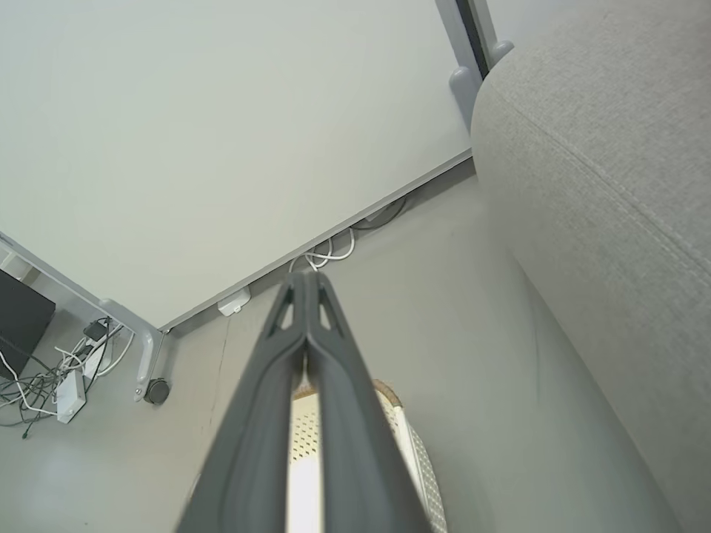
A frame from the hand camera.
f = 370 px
pixel <214, 413> z distance from camera = 29.7 inches
distance camera to pixel <138, 176> = 26.4 inches
foreground pick, pixel <327, 160> vs pixel <482, 377> = Pixel <482, 377>
